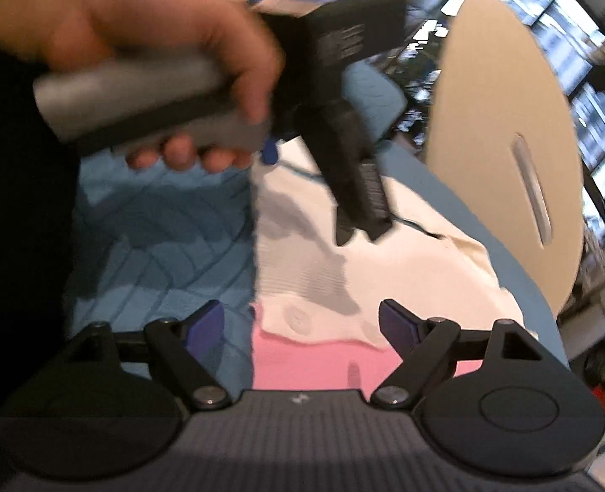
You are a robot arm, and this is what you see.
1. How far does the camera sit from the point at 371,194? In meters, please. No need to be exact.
That's 0.18 meters.
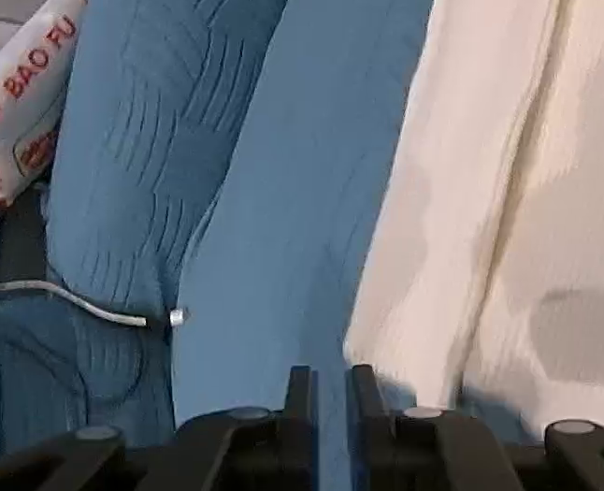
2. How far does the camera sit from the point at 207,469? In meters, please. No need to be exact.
That's 0.08 meters.
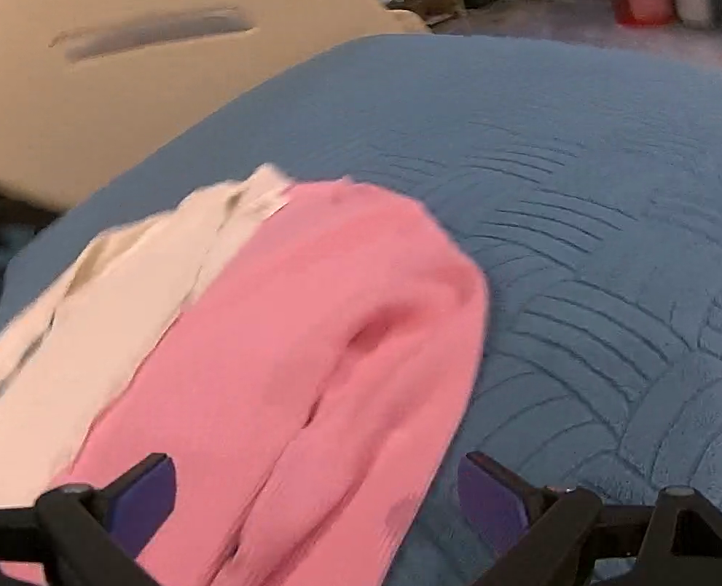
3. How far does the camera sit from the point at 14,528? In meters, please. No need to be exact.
That's 0.07 meters.
